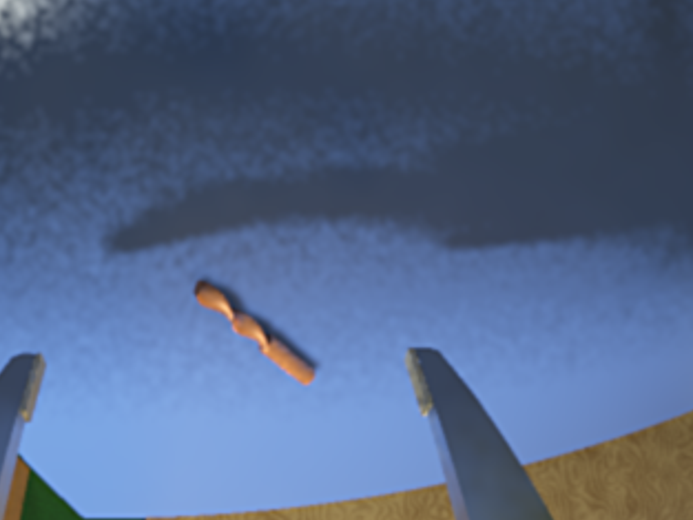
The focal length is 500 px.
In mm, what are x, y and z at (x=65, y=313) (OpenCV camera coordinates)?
(-100, 19, 159)

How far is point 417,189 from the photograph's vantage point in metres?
0.16

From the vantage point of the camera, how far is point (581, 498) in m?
0.47

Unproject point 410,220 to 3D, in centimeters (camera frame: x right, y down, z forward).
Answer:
(2.1, -1.3, 16.3)

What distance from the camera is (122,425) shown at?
211 mm

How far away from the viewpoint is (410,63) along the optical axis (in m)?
0.13

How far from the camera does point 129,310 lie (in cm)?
16.5

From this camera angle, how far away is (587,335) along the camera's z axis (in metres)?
0.23

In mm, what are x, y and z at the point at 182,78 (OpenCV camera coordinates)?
(-40, -47, 118)

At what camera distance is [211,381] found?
0.20m

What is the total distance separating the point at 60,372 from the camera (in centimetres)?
17.9

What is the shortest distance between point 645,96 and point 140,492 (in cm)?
31.7

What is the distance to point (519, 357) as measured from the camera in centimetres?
23.0
